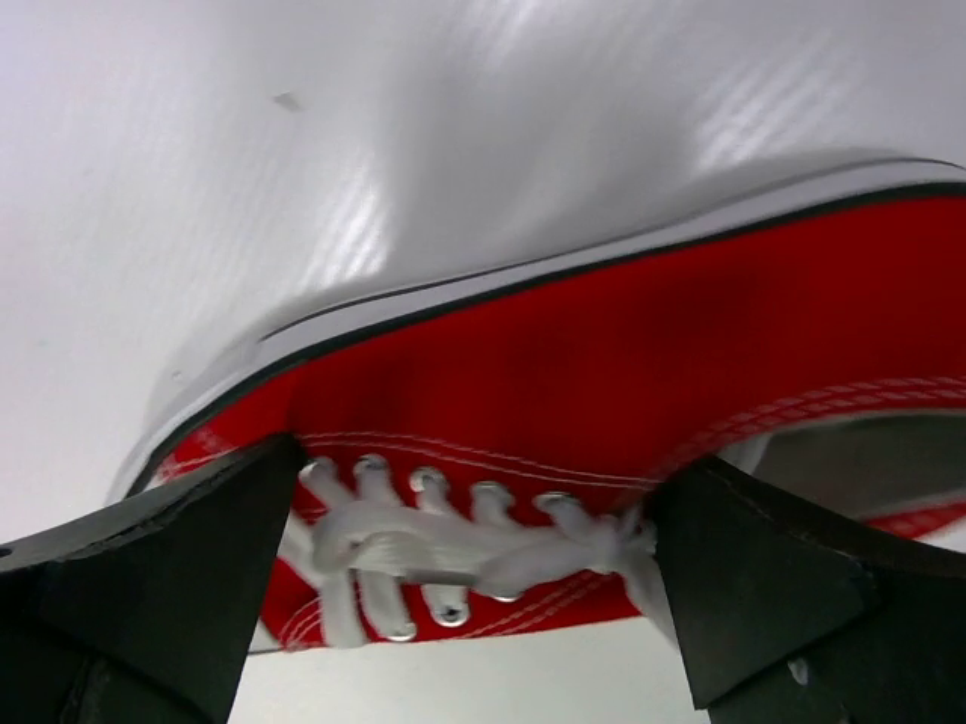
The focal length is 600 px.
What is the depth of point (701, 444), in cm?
11.4
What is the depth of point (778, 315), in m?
0.107
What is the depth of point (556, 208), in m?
0.140
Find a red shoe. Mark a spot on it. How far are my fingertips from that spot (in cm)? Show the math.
Where the fingertips would meet: at (465, 443), depth ~ 14.9 cm
Red shoe: at (488, 418), depth ~ 12.2 cm
Forward = object depth - fingertip depth = 12.2 - 14.9 = -2.7 cm
Right of the fingertips ~ 0.6 cm
Down from the fingertips ~ -0.9 cm
Straight-line distance = sqrt(forward**2 + right**2 + down**2) = sqrt((-2.7)**2 + 0.6**2 + (-0.9)**2) = 2.9 cm
